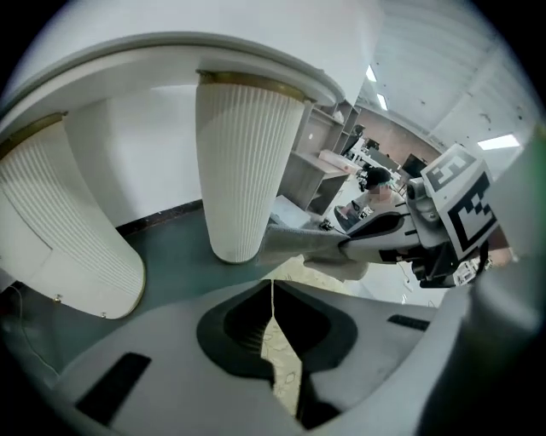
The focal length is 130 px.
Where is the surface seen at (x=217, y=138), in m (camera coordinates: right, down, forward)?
(-0.118, -0.174, 0.242)

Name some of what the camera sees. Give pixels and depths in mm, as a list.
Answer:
- cloth [311, 246]: 162 mm

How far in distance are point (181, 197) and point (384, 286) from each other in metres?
1.815

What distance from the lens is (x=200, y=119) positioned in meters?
0.227

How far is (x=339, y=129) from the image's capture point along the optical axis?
3.598 feet

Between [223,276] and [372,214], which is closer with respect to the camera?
[372,214]

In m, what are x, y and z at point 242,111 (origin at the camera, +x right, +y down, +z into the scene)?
(-0.054, -0.201, 0.199)

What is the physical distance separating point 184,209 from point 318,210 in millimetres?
1555

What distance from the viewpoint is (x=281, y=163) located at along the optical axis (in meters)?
0.345

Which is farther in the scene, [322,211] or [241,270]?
[322,211]

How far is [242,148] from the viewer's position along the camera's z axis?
259mm

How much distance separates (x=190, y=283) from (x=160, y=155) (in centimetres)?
65.7

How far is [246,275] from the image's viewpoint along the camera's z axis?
0.658 meters

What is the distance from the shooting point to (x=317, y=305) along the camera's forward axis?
65 millimetres

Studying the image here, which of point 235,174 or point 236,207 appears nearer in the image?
point 235,174

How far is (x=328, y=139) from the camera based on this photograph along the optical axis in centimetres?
121.5

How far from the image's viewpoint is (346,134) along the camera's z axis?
1.252 meters

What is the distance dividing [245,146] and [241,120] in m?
0.055
